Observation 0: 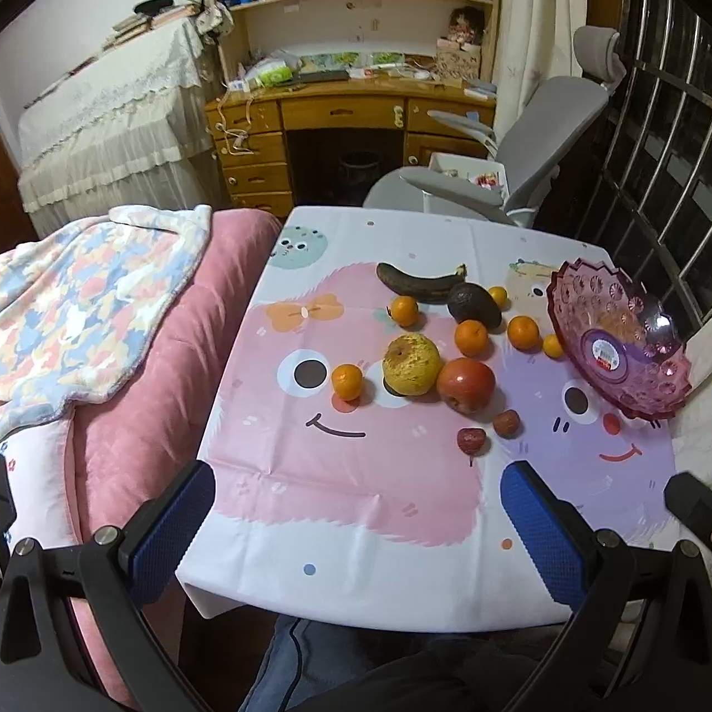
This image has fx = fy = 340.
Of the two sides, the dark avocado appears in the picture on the right.
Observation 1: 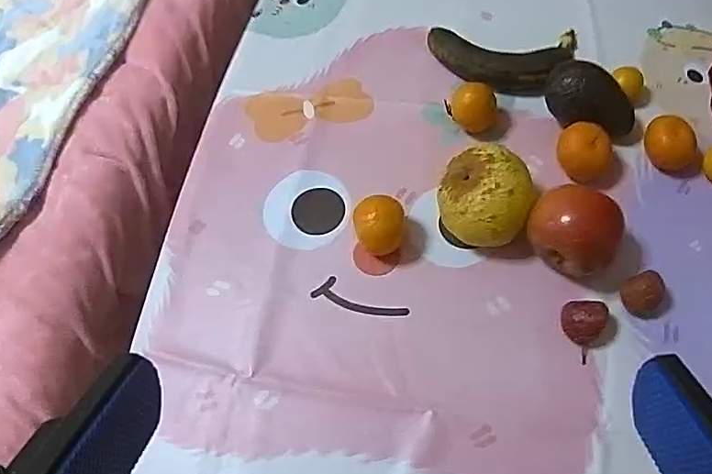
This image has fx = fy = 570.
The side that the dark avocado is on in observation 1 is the right.
